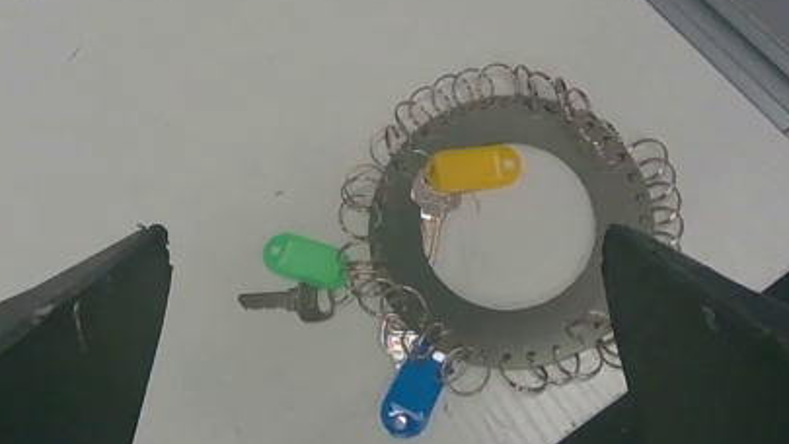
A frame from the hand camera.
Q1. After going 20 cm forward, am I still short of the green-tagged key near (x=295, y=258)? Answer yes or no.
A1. no

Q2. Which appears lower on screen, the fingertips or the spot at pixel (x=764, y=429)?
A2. In the image, the spot at pixel (x=764, y=429) appears lower than the fingertips.

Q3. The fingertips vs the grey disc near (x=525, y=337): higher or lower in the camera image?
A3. The fingertips are higher in the camera image.

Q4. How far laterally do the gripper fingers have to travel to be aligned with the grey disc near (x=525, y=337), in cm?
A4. Close to 6.4 cm right.

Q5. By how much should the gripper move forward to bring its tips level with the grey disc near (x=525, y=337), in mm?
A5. 77 mm more.

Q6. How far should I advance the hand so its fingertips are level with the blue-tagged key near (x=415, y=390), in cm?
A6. Estimated 5.7 cm.

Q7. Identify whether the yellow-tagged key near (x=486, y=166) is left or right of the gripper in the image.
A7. The yellow-tagged key near (x=486, y=166)? right.

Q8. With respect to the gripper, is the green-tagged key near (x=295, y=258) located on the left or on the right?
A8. That's left.

